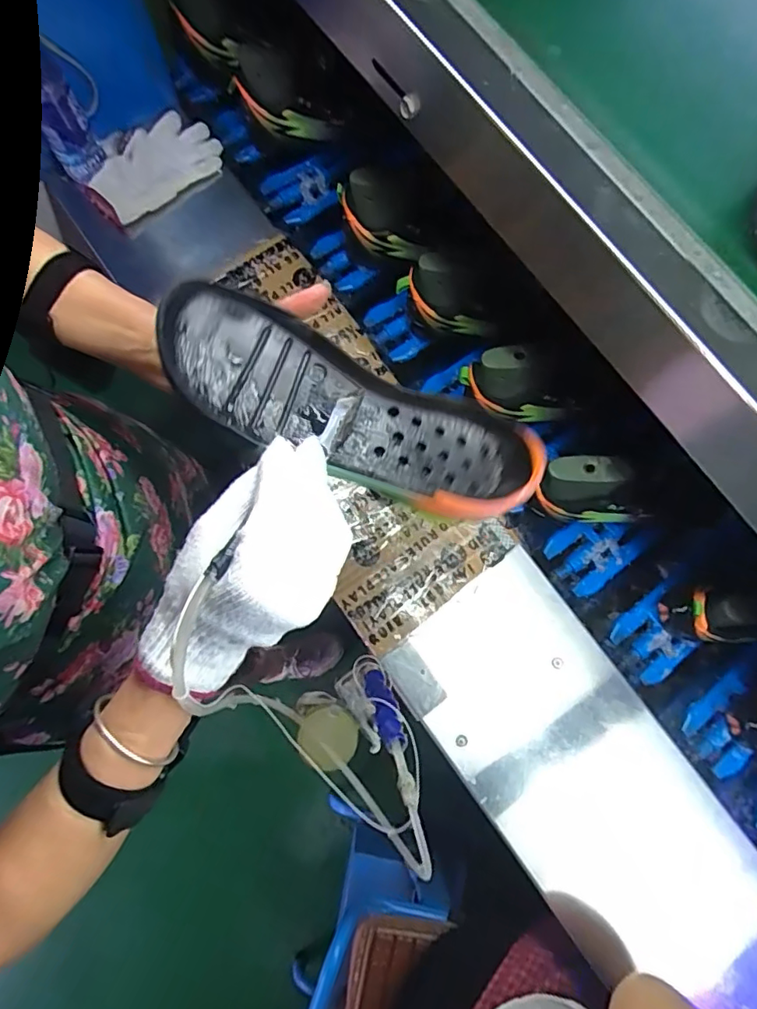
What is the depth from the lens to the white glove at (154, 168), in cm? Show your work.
Edge pixels: (94, 196), (209, 129)
Actual size across the line of sight ≈ 19.9 cm
Apparent size = sqrt((209 - 94)^2 + (196 - 129)^2) = 133 px
Focal length ≈ 530 px
Depth = focal length * actual size / apparent size = 530 * 19.9 / 133 = 79.3 cm
